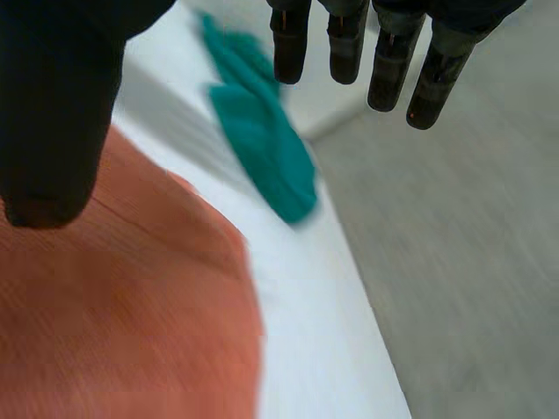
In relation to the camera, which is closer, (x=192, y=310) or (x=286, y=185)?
(x=192, y=310)

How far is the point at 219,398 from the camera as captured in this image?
219 millimetres

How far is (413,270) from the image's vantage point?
0.62 metres

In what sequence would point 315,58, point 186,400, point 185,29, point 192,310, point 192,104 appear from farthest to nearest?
point 315,58 → point 185,29 → point 192,104 → point 192,310 → point 186,400

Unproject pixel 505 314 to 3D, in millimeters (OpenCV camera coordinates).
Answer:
(339, 157, 519)

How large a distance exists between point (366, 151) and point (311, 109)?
0.18 meters

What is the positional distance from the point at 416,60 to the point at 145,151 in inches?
27.45

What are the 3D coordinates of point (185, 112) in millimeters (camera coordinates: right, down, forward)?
(-106, -110, 391)

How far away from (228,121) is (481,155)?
18.33 inches

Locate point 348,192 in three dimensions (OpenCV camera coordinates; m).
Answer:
(0.149, -0.036, 0.750)

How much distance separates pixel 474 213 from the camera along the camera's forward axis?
0.59 m

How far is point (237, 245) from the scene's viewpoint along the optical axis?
33.5 centimetres

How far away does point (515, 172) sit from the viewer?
57.9 centimetres

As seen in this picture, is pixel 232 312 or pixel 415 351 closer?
pixel 232 312

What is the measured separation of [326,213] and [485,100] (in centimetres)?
36.9

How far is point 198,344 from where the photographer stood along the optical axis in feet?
0.74

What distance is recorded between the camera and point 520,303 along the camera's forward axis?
514mm

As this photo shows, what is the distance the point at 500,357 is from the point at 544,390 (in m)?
0.06

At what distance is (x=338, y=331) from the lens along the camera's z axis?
1.459ft

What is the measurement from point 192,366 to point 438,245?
51.8 centimetres

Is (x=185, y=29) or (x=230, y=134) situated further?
(x=185, y=29)

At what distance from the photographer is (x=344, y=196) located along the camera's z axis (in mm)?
752

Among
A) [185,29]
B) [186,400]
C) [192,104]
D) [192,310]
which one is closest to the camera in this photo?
[186,400]
